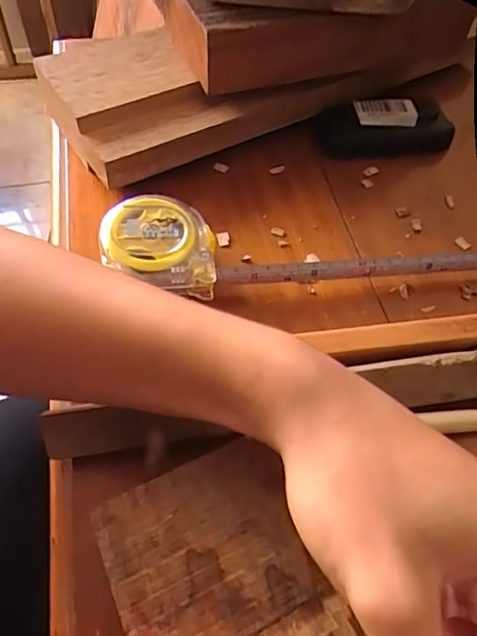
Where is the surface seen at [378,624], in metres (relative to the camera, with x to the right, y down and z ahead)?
(0.040, 0.088, 0.144)

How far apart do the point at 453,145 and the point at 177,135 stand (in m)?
0.230

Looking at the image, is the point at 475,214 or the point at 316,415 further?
the point at 475,214

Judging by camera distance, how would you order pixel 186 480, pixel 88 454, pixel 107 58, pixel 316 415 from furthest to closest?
pixel 107 58, pixel 88 454, pixel 186 480, pixel 316 415

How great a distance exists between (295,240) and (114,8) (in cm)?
55.5

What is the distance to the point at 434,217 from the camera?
0.371 metres

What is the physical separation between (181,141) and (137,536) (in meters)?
0.267

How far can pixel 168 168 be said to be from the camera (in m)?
0.370

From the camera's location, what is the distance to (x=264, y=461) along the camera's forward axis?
226mm

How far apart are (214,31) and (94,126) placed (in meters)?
0.105

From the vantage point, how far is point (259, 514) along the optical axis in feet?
0.703

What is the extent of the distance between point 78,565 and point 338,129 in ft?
1.144

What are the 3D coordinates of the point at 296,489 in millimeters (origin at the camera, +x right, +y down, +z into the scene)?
(20, 58, 169)

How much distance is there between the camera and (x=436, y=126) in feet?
1.323

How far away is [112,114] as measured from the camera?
36.0 centimetres

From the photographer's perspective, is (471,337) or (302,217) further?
(302,217)

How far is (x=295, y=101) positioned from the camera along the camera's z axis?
0.386 m

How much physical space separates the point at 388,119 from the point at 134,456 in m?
0.313

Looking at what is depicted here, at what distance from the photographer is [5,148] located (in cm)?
151.4

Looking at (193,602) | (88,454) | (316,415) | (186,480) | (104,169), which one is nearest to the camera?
(316,415)

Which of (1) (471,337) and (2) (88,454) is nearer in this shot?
(2) (88,454)

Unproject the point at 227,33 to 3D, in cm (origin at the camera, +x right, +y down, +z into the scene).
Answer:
(-0.7, -18.6, 32.9)

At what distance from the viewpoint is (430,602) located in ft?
0.475
